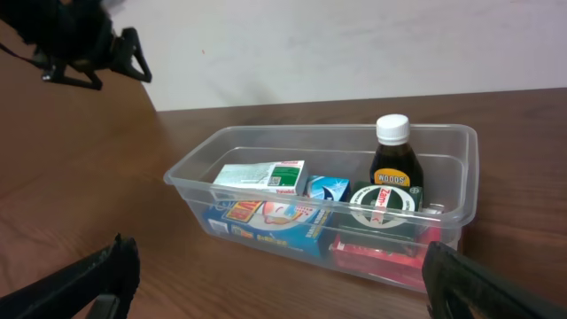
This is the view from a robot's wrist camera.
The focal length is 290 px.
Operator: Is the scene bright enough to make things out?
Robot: Yes, the lighting is soft and a little dim, but the main objects are easy to see.
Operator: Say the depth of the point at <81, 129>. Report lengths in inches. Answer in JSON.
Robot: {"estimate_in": 34.5}
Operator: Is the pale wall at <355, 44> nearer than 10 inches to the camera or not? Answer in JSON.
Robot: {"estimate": false}
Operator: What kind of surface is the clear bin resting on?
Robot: A brown, wood-like tabletop
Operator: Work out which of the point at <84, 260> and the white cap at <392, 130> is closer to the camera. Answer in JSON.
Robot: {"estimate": "point at <84, 260>"}
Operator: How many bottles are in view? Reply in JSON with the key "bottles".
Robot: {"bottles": 1}
